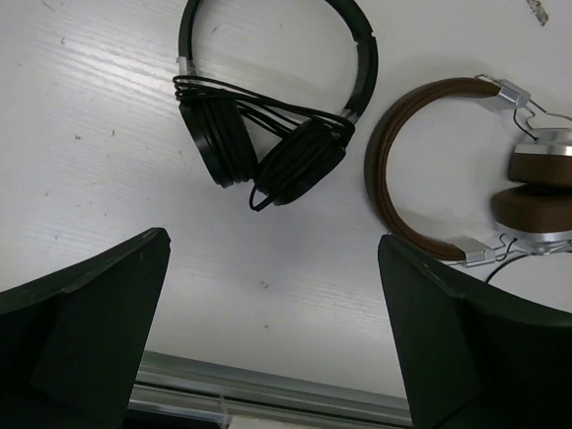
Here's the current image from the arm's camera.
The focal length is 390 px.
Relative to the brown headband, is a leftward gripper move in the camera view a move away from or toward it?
away from
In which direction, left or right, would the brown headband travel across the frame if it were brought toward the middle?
left
